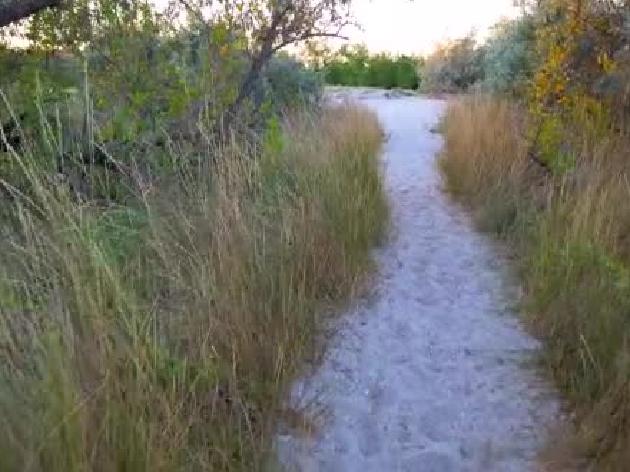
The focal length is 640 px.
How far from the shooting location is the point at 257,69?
6.40 m

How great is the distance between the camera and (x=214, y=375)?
2496mm

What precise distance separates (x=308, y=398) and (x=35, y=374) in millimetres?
1325

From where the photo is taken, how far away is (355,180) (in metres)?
5.07

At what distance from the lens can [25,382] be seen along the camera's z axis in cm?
185

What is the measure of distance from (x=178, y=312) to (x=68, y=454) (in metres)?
1.12

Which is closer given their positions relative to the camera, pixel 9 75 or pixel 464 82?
pixel 9 75

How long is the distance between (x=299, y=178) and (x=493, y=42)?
10.6 metres

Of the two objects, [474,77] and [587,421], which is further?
[474,77]

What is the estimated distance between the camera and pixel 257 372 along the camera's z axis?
274 cm

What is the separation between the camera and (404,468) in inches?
99.1

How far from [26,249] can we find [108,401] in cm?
65

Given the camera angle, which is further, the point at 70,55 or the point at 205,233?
the point at 70,55

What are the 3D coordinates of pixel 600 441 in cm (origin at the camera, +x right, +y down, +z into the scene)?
(108, 78, 250)

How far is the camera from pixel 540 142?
19.4 ft

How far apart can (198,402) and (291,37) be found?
199 inches

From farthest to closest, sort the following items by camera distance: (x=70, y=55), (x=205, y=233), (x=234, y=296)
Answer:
(x=70, y=55)
(x=205, y=233)
(x=234, y=296)

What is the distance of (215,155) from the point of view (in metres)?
3.77

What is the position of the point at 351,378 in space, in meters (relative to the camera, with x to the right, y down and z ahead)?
(0.18, 0.70, 3.15)

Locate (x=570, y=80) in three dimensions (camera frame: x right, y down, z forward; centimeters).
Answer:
(222, -136, 572)

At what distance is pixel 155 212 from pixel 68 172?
67cm

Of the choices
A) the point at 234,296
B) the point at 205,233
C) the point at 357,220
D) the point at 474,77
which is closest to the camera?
the point at 234,296

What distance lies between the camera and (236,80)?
6.35 metres
